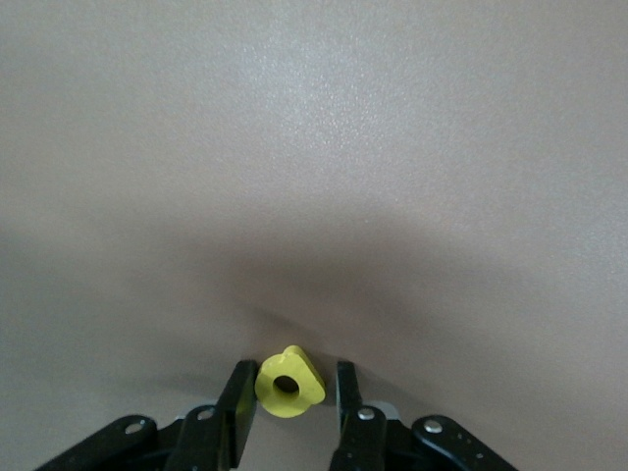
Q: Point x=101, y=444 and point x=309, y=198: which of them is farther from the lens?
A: point x=309, y=198
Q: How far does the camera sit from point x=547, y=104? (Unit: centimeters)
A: 13.6 centimetres
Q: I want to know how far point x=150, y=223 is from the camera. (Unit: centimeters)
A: 14.6 centimetres
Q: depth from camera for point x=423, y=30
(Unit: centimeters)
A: 13.3 centimetres
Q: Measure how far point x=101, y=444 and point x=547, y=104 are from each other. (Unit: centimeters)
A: 17.8 centimetres
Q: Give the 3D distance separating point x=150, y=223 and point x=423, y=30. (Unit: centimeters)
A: 12.3 centimetres
